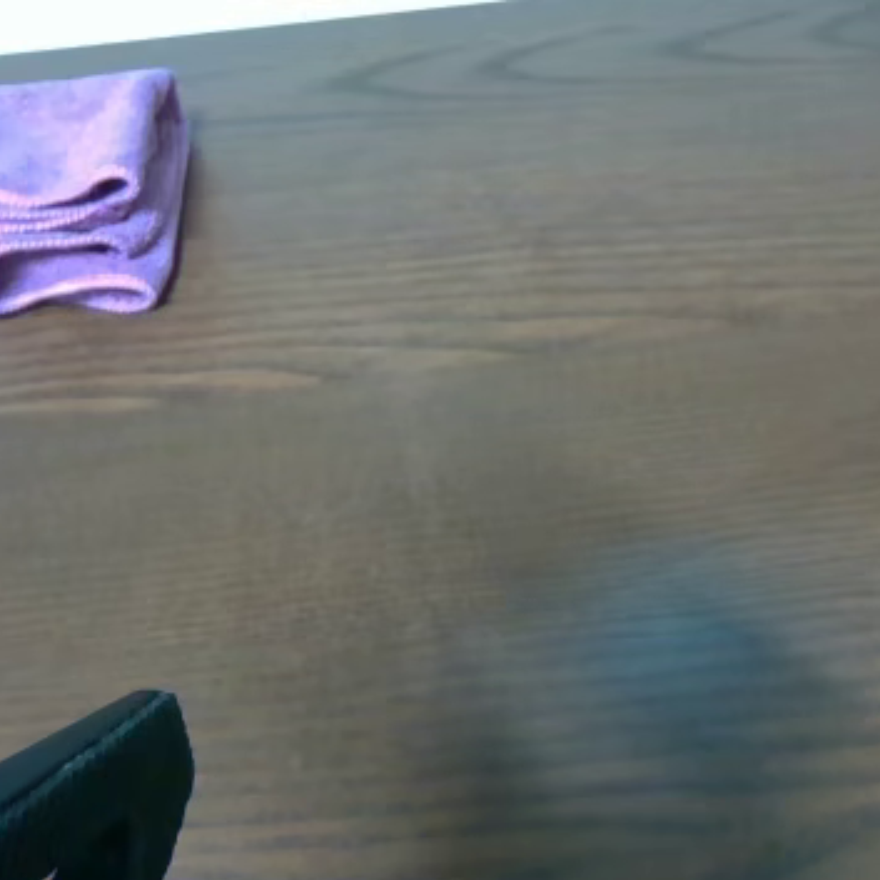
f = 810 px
How far is the purple cloth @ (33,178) displaced sideways from the gripper fingers, in mm? Just the number. Count right as positive.
-215
Quick check: fingertips to the purple cloth, along the approach axis, how far, in mm? Just the number.
277
how about the purple cloth, up or down from the gripper's centerline in the gripper cam?
up
